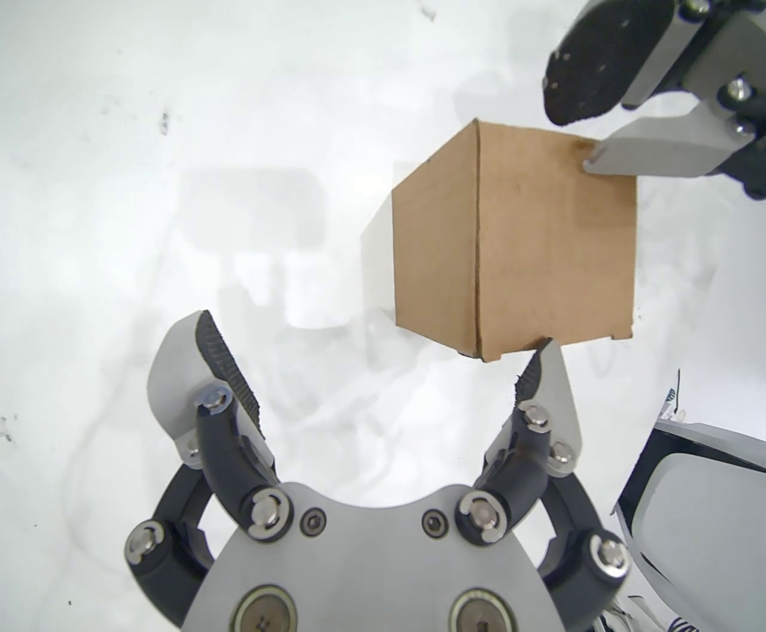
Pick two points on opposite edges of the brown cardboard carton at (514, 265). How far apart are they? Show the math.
Real size ≈ 7.8 cm
Opposite edges: (514, 126), (514, 352)
Apparent size = 352 - 126 = 226 px
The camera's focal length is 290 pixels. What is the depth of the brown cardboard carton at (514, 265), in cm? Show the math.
Distance from the camera = focal length × real size / apparent size = 290 × 7.8 / 226 = 10.0 cm
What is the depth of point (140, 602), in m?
0.153
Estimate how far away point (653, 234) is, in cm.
22.9
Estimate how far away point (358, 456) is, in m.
0.179
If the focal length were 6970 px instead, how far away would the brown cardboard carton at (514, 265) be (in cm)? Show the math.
Distance from the camera = focal length × real size / apparent size = 6970 × 7.8 / 226 = 240.6 cm
